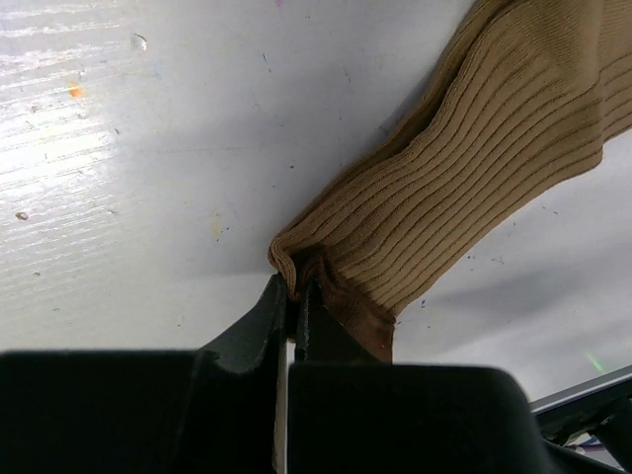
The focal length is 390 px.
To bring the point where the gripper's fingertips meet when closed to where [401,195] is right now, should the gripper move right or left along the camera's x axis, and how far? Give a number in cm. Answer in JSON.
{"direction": "right", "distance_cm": 3.8}

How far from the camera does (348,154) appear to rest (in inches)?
5.25

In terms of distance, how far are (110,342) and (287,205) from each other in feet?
0.302

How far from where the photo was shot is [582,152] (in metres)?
0.149

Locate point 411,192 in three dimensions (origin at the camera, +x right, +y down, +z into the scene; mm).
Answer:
(36, -18, 144)

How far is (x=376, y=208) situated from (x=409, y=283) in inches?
1.88

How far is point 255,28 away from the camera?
0.102m

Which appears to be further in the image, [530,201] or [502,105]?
[530,201]

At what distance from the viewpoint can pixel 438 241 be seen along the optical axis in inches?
6.42

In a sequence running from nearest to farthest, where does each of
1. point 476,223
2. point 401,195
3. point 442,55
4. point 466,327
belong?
1. point 442,55
2. point 401,195
3. point 476,223
4. point 466,327

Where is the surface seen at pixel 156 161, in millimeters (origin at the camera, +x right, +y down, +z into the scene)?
(-48, -24, 116)

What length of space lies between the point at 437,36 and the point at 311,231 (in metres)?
0.076

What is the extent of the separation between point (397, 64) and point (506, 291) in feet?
0.489

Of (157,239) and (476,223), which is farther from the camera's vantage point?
(476,223)

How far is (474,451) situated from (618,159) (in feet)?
0.652

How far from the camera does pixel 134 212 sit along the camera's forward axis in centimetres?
12.4

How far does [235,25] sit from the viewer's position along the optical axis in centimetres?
10.1

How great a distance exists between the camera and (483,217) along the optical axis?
0.533 feet

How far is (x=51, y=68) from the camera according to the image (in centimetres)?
9.5

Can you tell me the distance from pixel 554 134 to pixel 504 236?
0.180ft

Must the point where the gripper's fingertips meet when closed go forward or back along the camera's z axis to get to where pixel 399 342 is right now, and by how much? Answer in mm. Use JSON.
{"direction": "forward", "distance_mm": 65}

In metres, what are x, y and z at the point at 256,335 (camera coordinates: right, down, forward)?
(-0.013, 0.022, 0.088)

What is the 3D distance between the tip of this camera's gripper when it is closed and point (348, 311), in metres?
0.032

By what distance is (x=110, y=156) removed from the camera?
11.2 centimetres

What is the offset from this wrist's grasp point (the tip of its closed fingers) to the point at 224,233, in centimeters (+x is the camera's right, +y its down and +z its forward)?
(-2.6, -2.0, -1.0)

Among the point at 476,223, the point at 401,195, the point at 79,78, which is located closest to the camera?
the point at 79,78

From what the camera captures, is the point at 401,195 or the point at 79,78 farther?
the point at 401,195
